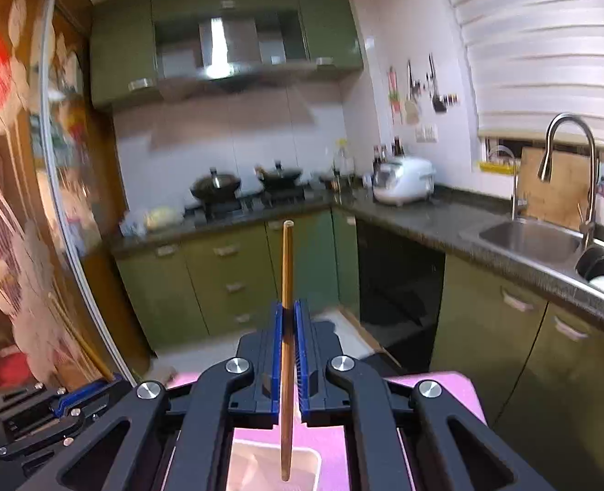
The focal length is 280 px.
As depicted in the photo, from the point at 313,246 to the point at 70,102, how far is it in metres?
1.65

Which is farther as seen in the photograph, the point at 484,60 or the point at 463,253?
the point at 484,60

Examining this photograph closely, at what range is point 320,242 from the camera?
1706 millimetres

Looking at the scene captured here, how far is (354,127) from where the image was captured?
2.02 metres

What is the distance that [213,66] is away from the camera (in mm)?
1294

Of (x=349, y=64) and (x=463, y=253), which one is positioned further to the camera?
(x=349, y=64)

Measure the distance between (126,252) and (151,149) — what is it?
0.82m

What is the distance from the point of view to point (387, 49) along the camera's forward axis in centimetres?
148.0

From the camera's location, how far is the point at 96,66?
108.3 centimetres

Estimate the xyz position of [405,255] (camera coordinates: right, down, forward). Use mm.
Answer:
(415, 41, 1085)

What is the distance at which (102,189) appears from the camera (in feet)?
4.53

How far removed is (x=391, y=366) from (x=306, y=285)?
0.73 m

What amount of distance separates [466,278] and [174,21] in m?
2.00

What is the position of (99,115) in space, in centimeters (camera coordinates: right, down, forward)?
(-131.0, -85.9, 136.0)

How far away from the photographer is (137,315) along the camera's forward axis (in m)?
1.45

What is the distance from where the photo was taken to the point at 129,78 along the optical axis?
3.922 ft

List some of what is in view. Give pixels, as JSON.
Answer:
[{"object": "paler chopstick", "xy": [286, 306]}]

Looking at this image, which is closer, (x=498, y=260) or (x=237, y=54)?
(x=498, y=260)
